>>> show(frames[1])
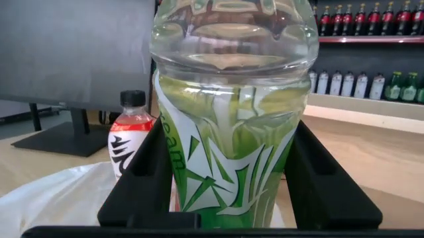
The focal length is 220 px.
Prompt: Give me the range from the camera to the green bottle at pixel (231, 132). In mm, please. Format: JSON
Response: {"result_mm": 75}

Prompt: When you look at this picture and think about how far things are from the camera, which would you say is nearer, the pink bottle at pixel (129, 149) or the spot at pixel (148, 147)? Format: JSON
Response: {"result": "spot at pixel (148, 147)"}

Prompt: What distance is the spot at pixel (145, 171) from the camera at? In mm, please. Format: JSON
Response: {"result_mm": 85}

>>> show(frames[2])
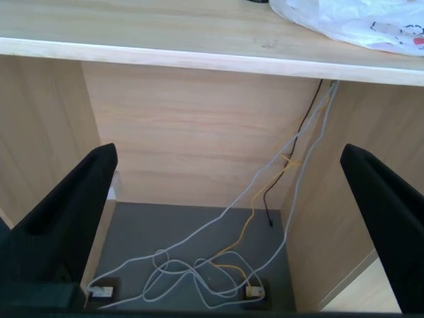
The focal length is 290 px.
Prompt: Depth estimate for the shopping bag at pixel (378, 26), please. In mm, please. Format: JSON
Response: {"result_mm": 324}

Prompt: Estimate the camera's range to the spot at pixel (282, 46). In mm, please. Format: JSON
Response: {"result_mm": 324}

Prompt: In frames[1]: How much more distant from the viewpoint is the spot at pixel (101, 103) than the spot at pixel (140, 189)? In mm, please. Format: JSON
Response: {"result_mm": 487}

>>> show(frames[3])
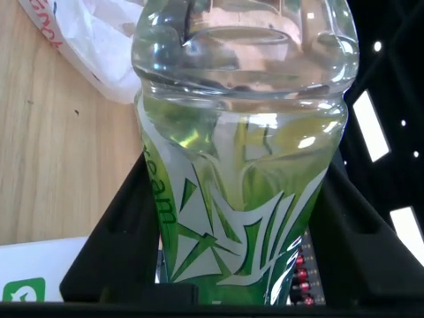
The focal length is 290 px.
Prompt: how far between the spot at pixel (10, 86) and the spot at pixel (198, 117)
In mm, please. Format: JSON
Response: {"result_mm": 173}

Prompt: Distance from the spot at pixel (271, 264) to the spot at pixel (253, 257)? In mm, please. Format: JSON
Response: {"result_mm": 8}

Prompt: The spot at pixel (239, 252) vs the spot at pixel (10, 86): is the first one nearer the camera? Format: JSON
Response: {"result": true}

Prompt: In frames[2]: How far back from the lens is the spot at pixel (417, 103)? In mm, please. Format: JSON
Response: {"result_mm": 561}

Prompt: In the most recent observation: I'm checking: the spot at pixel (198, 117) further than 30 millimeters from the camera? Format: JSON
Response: {"result": true}

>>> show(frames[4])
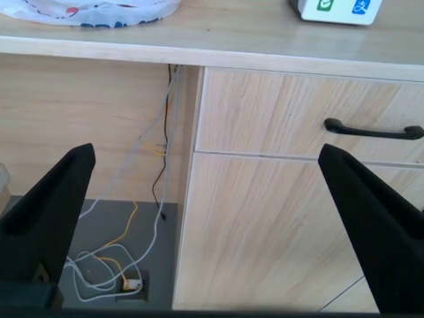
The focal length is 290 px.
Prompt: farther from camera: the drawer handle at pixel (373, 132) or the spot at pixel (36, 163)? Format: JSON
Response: {"result": "spot at pixel (36, 163)"}

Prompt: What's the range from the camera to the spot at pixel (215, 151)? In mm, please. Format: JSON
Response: {"result_mm": 411}

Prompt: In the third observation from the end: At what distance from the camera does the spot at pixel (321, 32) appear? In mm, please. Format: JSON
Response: {"result_mm": 349}

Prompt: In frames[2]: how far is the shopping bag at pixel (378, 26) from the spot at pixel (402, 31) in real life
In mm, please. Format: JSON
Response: {"result_mm": 25}

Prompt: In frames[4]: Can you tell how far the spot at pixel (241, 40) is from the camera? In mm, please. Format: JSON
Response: {"result_mm": 336}

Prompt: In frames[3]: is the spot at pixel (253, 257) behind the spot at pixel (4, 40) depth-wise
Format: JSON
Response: {"result": false}

